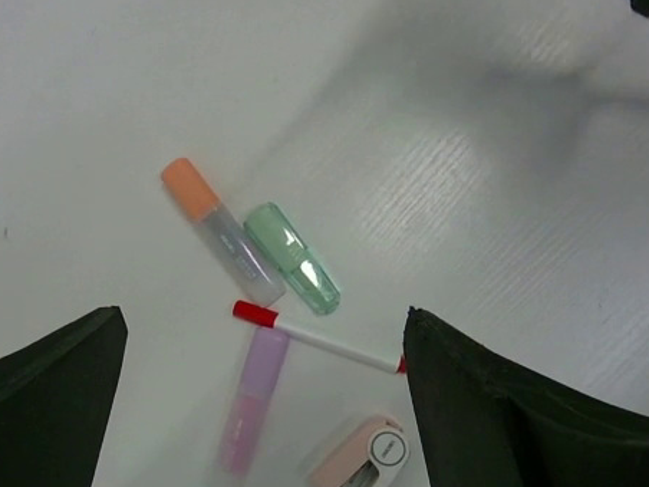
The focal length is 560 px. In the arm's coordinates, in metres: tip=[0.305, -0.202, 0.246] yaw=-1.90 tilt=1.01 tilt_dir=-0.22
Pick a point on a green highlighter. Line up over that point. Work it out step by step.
Green highlighter: at (295, 257)
Going straight down, the gripper lands at: (336, 321)
Offset right in the picture ≈ -0.025 m
Offset up in the picture ≈ 0.042 m
Picture right, in the arm's axes = (cos(yaw), sin(yaw)) = (cos(-1.90), sin(-1.90)) = (-0.323, -0.946)
Picture up, in the arm's axes = (-sin(yaw), cos(yaw)) = (0.946, -0.323)
Move = offset right × picture right + offset up × picture up = -0.025 × (-0.323, -0.946) + 0.042 × (0.946, -0.323) = (0.048, 0.010) m
New position = tip + move = (0.305, -0.202) + (0.048, 0.010) = (0.353, -0.192) m
Distance to move = √(0.048² + 0.010²) = 0.049 m
Lined up before the move (within 0.02 m)? 0.049 ≥ 0.02, so no
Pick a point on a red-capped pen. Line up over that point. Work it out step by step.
Red-capped pen: at (316, 335)
Going straight down, the gripper lands at: (336, 321)
Offset right in the picture ≈ -0.014 m
Offset up in the picture ≈ -0.009 m
Picture right, in the arm's axes = (cos(yaw), sin(yaw)) = (cos(-1.90), sin(-1.90)) = (-0.323, -0.946)
Picture up, in the arm's axes = (-sin(yaw), cos(yaw)) = (0.946, -0.323)
Move = offset right × picture right + offset up × picture up = -0.014 × (-0.323, -0.946) + (-0.009) × (0.946, -0.323) = (-0.004, 0.016) m
New position = tip + move = (0.305, -0.202) + (-0.004, 0.016) = (0.301, -0.186) m
Distance to move = √((-0.004)² + 0.016²) = 0.016 m
Lined up before the move (within 0.02 m)? 0.016 < 0.02, so yes
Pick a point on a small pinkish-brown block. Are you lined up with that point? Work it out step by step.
Small pinkish-brown block: at (363, 463)
Going straight down, the gripper lands at: (336, 321)
Offset right in the picture ≈ 0.016 m
Offset up in the picture ≈ -0.088 m
Picture right, in the arm's axes = (cos(yaw), sin(yaw)) = (cos(-1.90), sin(-1.90)) = (-0.323, -0.946)
Picture up, in the arm's axes = (-sin(yaw), cos(yaw)) = (0.946, -0.323)
Move = offset right × picture right + offset up × picture up = 0.016 × (-0.323, -0.946) + (-0.088) × (0.946, -0.323) = (-0.088, 0.013) m
New position = tip + move = (0.305, -0.202) + (-0.088, 0.013) = (0.217, -0.189) m
Distance to move = √((-0.088)² + 0.013²) = 0.089 m
Lined up (within 0.02 m)? 0.089 ≥ 0.02, so no
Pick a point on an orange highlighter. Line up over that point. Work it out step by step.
Orange highlighter: at (206, 207)
Going straight down, the gripper lands at: (336, 321)
Offset right in the picture ≈ -0.085 m
Offset up in the picture ≈ 0.078 m
Picture right, in the arm's axes = (cos(yaw), sin(yaw)) = (cos(-1.90), sin(-1.90)) = (-0.323, -0.946)
Picture up, in the arm's axes = (-sin(yaw), cos(yaw)) = (0.946, -0.323)
Move = offset right × picture right + offset up × picture up = -0.085 × (-0.323, -0.946) + 0.078 × (0.946, -0.323) = (0.101, 0.055) m
New position = tip + move = (0.305, -0.202) + (0.101, 0.055) = (0.406, -0.147) m
Distance to move = √(0.101² + 0.055²) = 0.115 m
Lined up before the move (within 0.02 m)? 0.115 ≥ 0.02, so no
